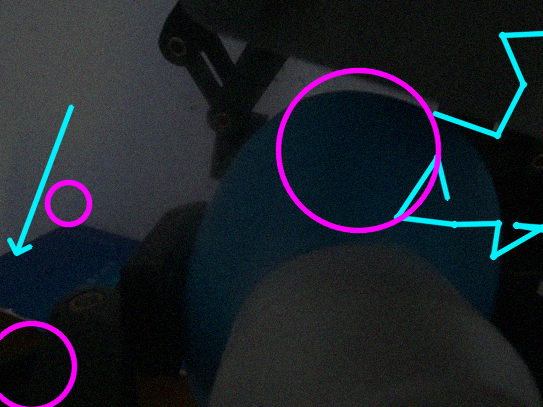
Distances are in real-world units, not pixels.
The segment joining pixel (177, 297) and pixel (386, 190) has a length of 46 mm.
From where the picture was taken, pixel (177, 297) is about 76 mm away.
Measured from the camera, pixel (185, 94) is 341 mm away.
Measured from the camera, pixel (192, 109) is 345 mm away.
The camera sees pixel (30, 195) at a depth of 370 mm.
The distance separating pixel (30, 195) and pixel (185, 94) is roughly 192 mm.
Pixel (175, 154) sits 356 mm from the camera.
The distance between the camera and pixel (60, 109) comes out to 347 mm.
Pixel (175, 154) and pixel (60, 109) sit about 116 mm from each other.
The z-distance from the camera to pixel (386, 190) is 63 mm.
